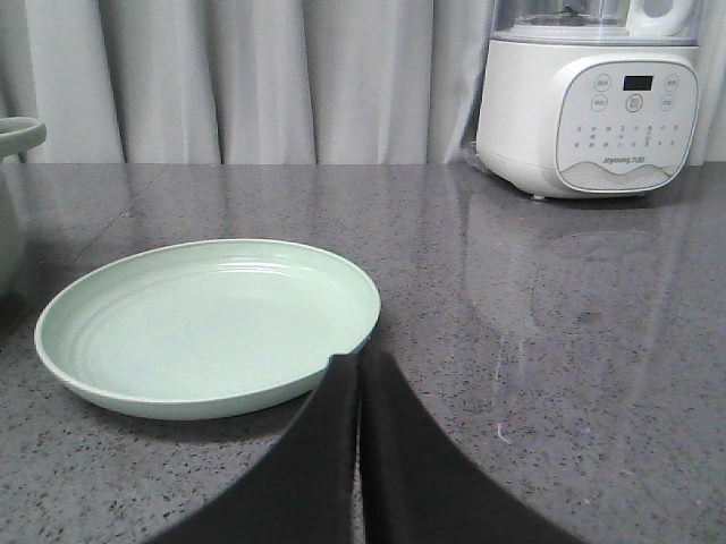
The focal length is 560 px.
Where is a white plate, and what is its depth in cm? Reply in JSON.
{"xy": [216, 328], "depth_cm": 35.2}
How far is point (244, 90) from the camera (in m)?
0.747
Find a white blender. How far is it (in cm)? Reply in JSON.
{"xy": [591, 91], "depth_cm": 55.1}
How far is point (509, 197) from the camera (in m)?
0.644
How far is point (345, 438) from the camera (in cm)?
8.3
